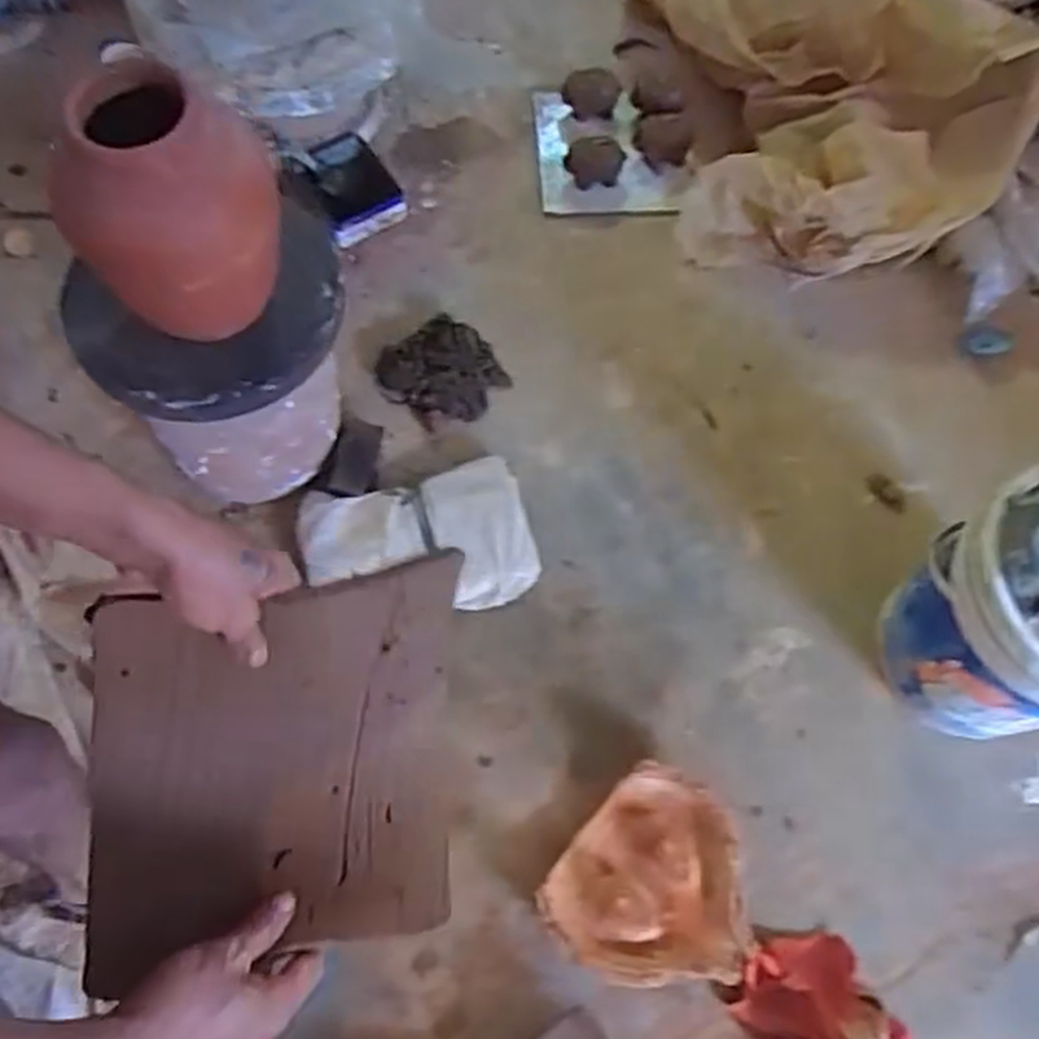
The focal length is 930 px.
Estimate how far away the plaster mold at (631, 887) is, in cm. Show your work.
Edges: (644, 760), (644, 987)
Actual span ≈ 30.4 cm
Span in pixels = 987 - 760 = 227 px
Distance = focal length * actual span / span in pixels = 930 * 30.4 / 227 = 124.5 cm
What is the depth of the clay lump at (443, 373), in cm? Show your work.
Edges: (390, 401), (487, 341)
Actual span ≈ 19.0 cm
Span in pixels = sqrt((487 - 390)^2 + (401 - 341)^2) = 114 px
Distance = focal length * actual span / span in pixels = 930 * 19.0 / 114 = 155.0 cm
